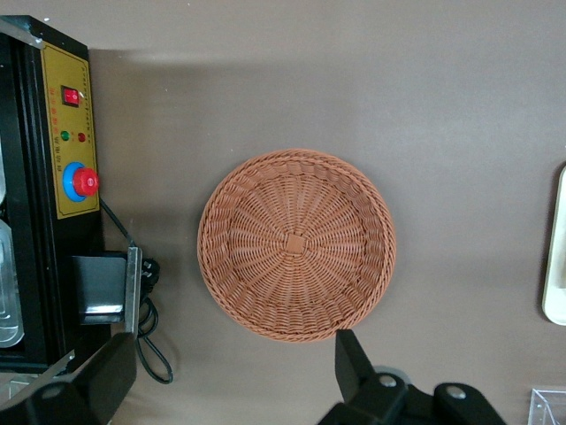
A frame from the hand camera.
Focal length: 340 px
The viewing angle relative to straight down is 9°.
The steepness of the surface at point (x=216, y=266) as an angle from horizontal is 58°.
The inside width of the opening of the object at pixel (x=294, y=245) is 27.5 centimetres.
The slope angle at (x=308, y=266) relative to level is 3°.
